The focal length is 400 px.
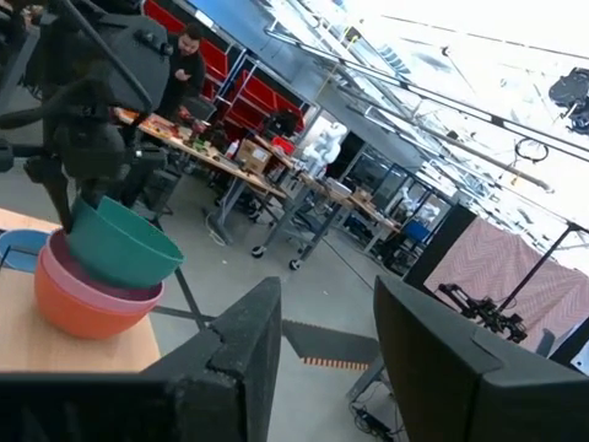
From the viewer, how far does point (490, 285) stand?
4.38 meters

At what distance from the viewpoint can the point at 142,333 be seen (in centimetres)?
54.7

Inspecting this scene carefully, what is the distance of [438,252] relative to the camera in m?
4.85

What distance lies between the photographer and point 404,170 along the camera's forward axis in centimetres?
534.7

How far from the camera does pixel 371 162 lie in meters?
5.41

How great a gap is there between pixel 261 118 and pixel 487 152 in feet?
9.19

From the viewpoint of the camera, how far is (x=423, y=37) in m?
4.54

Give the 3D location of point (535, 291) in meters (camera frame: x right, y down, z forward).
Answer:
(2.217, 0.649, 3.663)

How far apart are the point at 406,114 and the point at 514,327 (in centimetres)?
323.1

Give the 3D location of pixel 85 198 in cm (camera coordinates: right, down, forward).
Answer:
(-22.8, -2.5, 42.5)

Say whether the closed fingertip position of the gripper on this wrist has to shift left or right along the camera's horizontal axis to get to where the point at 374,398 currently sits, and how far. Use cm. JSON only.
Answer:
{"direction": "right", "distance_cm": 55.3}

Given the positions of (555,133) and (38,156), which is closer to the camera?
(38,156)

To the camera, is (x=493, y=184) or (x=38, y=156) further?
(x=493, y=184)

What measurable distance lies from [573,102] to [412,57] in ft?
6.26

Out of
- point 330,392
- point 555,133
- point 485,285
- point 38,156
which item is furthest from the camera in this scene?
point 485,285

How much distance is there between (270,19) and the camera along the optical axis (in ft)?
16.37

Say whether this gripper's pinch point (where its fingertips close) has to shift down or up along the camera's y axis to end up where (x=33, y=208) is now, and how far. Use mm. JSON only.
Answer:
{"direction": "up", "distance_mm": 100}

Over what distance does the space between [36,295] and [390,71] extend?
17.387ft

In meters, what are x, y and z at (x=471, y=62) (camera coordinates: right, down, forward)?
(1.901, -1.708, 4.279)

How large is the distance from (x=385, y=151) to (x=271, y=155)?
2.24 metres

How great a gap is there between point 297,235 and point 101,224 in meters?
4.18

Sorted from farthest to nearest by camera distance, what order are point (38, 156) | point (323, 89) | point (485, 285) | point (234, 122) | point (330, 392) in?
point (323, 89)
point (234, 122)
point (485, 285)
point (330, 392)
point (38, 156)

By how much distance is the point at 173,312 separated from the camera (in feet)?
7.88

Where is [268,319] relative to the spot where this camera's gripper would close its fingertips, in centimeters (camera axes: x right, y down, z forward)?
(-1.4, 0.0, -3.1)

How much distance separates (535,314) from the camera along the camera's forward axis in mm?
3625

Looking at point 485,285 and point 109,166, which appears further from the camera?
point 485,285

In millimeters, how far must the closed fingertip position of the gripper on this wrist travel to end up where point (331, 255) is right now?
5564
